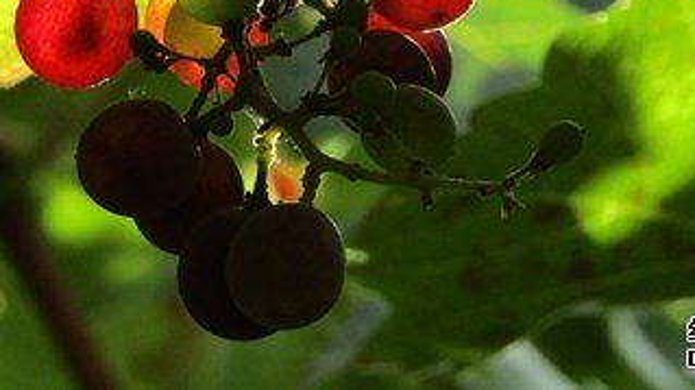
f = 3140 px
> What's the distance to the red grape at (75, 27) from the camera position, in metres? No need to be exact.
0.39
